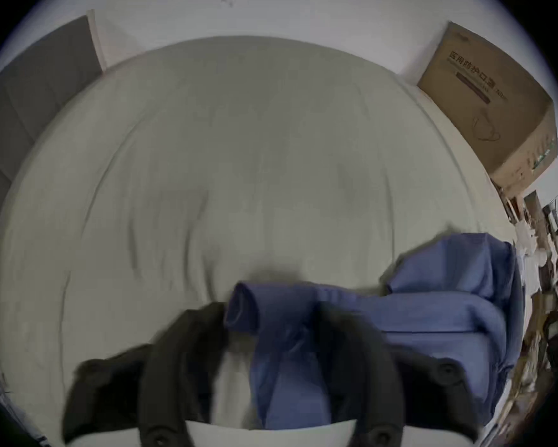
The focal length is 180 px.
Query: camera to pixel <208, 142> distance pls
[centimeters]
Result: 14.4 centimeters
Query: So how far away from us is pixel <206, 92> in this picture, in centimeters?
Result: 18.7 centimeters
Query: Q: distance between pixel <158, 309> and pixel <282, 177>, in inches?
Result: 5.0 inches
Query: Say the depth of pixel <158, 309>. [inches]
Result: 3.4 inches
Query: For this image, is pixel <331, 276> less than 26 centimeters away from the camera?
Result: yes
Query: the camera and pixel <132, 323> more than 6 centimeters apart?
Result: yes
